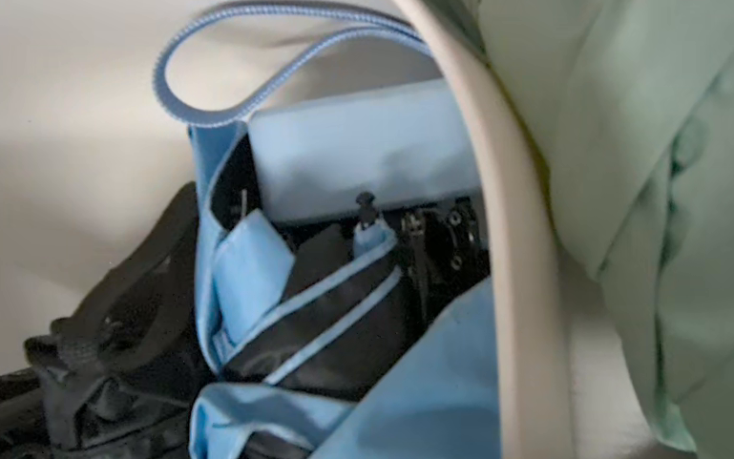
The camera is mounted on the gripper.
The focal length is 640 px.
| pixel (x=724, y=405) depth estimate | 9.7 cm |
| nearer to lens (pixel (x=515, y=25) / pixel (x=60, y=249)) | Pixel (x=515, y=25) |
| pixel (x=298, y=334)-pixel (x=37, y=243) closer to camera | Pixel (x=298, y=334) |
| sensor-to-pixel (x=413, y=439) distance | 10.7 cm |
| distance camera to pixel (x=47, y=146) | 21.7 cm |
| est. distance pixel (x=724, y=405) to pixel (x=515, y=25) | 6.9 cm |
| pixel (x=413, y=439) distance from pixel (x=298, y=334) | 2.6 cm |
